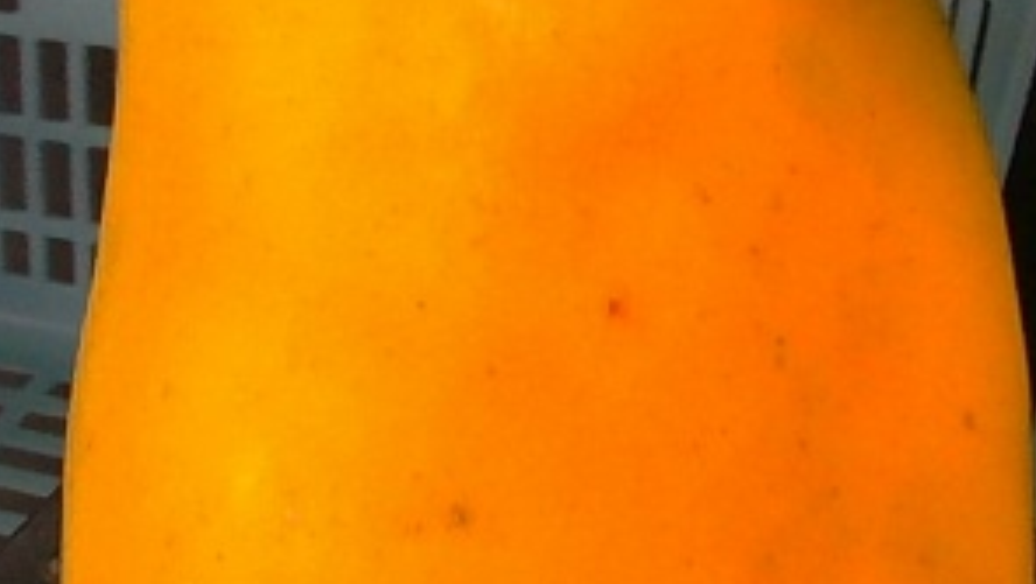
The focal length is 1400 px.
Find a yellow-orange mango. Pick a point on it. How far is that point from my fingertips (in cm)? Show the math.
Where the fingertips would meet: pixel (482, 509), depth ~ 10.0 cm
Yellow-orange mango: pixel (547, 564), depth ~ 6.7 cm
Forward = object depth - fingertip depth = 6.7 - 10.0 = -3.3 cm
Right of the fingertips ~ 0.0 cm
Down from the fingertips ~ -0.5 cm
Straight-line distance = sqrt(forward**2 + right**2 + down**2) = sqrt((-3.3)**2 + 0.0**2 + (-0.5)**2) = 3.3 cm
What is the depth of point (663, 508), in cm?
6.7
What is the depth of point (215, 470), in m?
0.07
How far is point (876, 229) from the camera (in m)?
0.07
